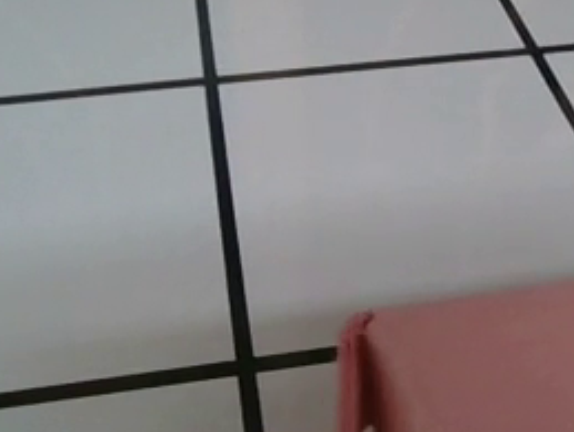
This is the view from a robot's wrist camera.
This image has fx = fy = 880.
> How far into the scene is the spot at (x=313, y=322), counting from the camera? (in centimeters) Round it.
approx. 20 cm
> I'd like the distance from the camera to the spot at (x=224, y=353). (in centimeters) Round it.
approx. 19 cm
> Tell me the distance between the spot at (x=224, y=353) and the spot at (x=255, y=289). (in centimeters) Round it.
approx. 2 cm
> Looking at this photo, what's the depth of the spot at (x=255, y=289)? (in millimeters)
approx. 203 mm
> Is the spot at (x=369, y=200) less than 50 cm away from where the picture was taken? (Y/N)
Y
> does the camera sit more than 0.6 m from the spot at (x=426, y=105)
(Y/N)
N
